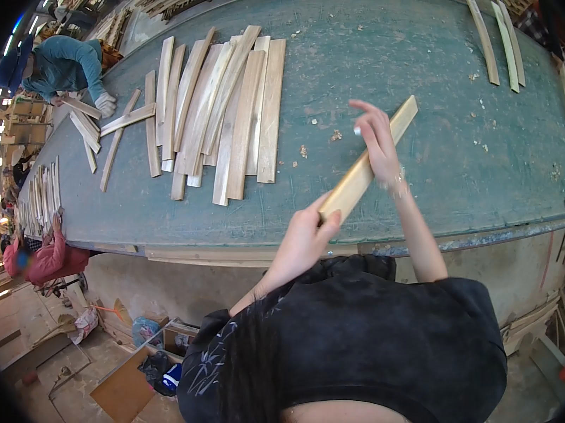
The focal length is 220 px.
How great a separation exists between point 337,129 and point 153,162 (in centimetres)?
57.5

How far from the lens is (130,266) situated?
5.562ft

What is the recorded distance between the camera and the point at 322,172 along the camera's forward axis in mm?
514

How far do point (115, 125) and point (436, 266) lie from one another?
110.5cm

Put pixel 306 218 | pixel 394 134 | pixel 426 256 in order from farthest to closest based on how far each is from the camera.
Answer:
pixel 394 134
pixel 426 256
pixel 306 218

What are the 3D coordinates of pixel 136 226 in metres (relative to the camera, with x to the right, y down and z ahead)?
(-0.543, 0.054, 0.672)

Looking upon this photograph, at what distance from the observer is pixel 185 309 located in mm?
1673

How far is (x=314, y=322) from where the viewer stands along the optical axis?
0.619 ft

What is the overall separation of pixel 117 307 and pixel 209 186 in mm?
2743

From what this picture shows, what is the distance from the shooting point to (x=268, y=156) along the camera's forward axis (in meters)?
0.53

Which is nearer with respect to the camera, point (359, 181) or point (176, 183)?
point (359, 181)

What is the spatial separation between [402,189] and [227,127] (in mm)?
452

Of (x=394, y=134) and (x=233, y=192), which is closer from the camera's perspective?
(x=394, y=134)

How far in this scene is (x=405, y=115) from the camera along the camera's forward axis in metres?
0.38

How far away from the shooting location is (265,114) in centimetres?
51.2

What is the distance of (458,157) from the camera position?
16.36 inches

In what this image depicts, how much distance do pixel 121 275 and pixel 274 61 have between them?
2.44 m

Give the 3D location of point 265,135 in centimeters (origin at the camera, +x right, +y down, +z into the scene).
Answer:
(-4.4, -19.0, 51.8)

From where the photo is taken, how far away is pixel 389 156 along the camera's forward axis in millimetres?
278

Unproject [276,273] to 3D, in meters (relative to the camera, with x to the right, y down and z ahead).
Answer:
(-0.008, 0.079, 0.268)

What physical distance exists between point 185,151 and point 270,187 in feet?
0.90

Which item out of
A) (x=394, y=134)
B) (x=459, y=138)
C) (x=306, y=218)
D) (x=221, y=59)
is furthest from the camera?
(x=221, y=59)
